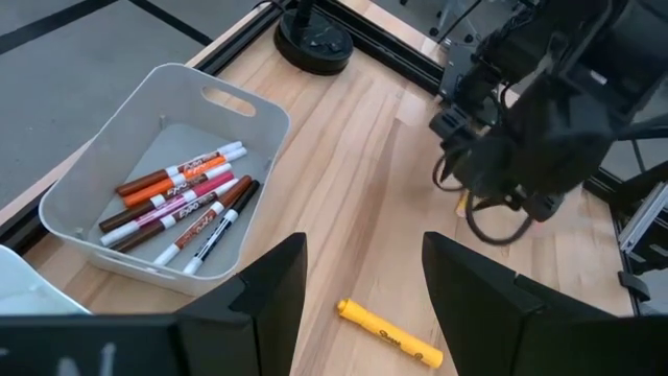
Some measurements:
Input: Measure the white bin at (94, 157) to the table at (344, 146), straight line.
Output: approx. 292 mm
Input: Estimate how far the point at (21, 296) lies from the point at (420, 344) in the physical scene.
Output: approx. 345 mm
Input: Who's farther from the camera here, the white bin at (94, 157) or the table at (344, 146)?
Output: the table
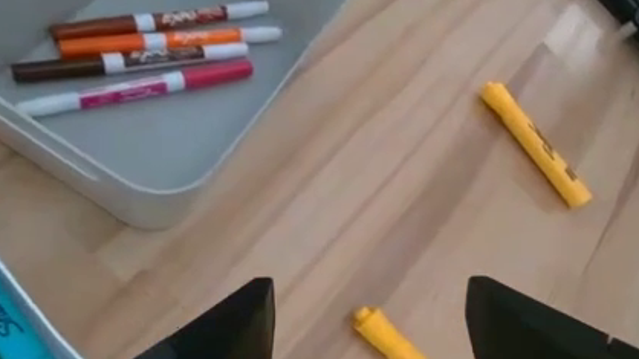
Input: Measure the point at (295, 237) to the point at (190, 95), straight line.
Output: approx. 109 mm
Input: Estimate how far the point at (402, 194) lies from the point at (155, 138) in the physical scene.
Output: approx. 165 mm
Input: Who's farther from the camera here, the point at (155, 138) or the point at (402, 194)?
Output: the point at (402, 194)
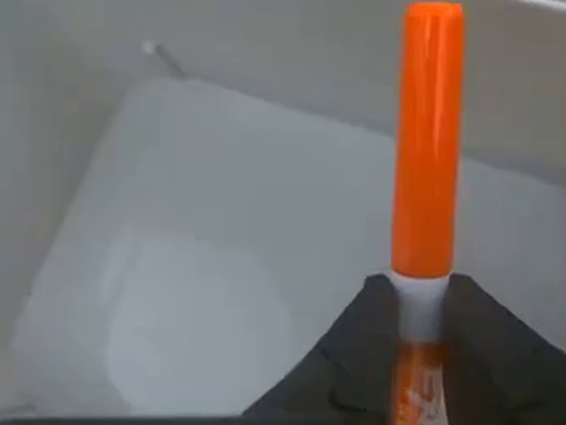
Input: Measure the point at (131, 133) to the orange marker at (429, 152), straight line.
Output: approx. 127 mm
Input: Estimate how far the point at (183, 181) lies from the point at (336, 184) in the physical scene.
Output: approx. 51 mm
Input: Who's farther from the camera here, the point at (210, 327) or the point at (420, 310)?
Output: the point at (210, 327)
